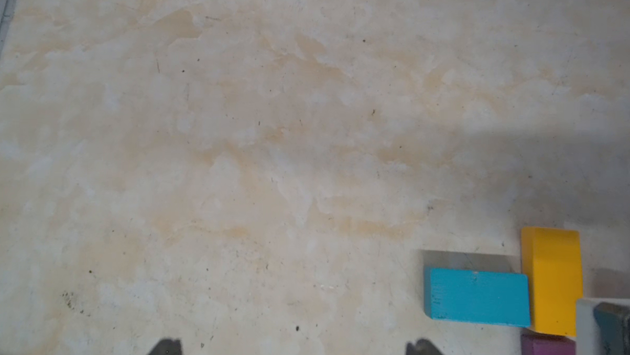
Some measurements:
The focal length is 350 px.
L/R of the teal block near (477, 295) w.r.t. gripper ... right
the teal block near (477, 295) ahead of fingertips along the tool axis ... 95mm
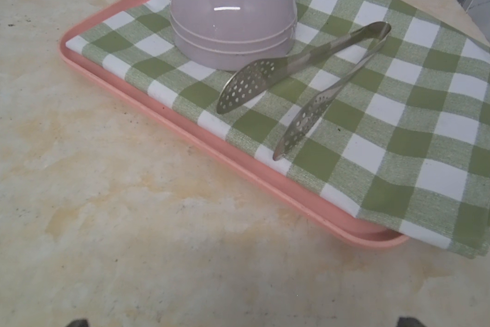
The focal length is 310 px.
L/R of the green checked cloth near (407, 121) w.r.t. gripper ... right
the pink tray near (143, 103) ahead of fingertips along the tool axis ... 157mm
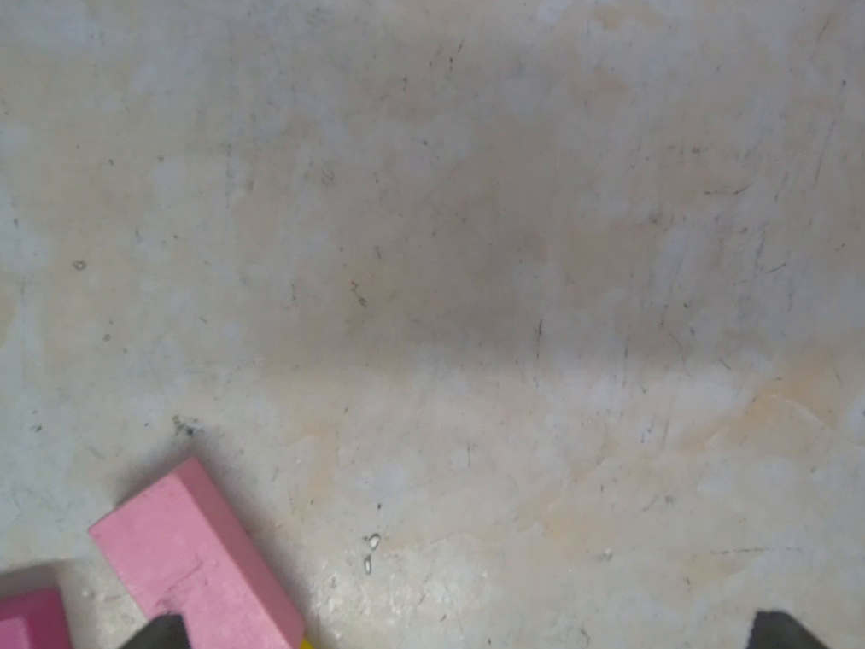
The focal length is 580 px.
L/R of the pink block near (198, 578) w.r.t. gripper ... left
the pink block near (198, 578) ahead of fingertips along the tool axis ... 44mm
